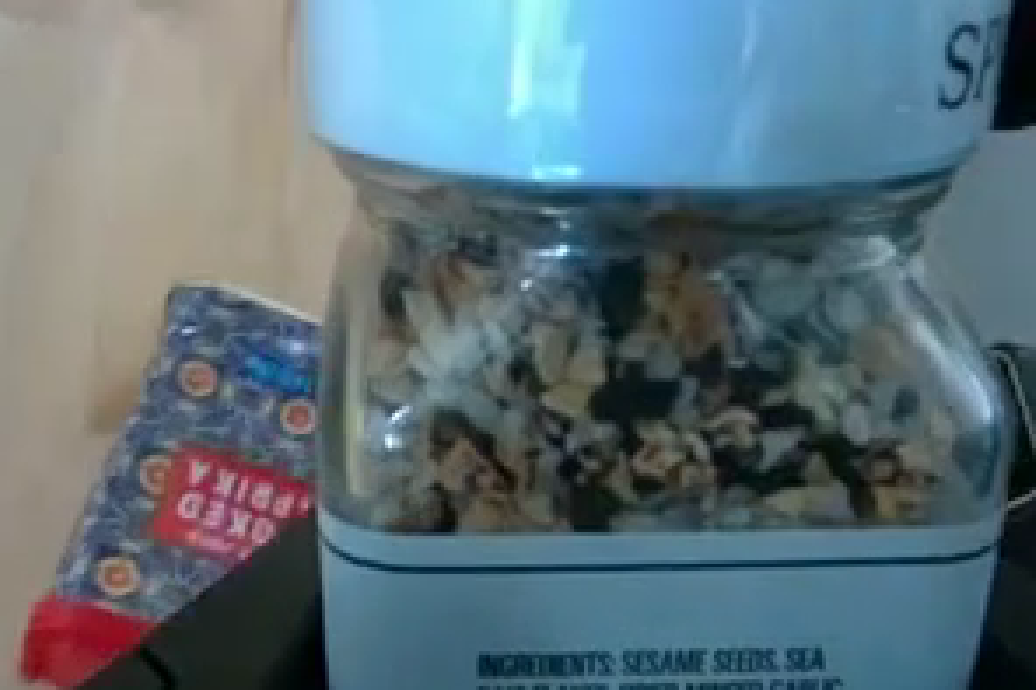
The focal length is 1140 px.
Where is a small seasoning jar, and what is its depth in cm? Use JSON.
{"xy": [666, 429], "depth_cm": 6.3}
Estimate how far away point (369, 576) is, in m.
0.066
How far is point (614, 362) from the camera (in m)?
0.062
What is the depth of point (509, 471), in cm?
6.4
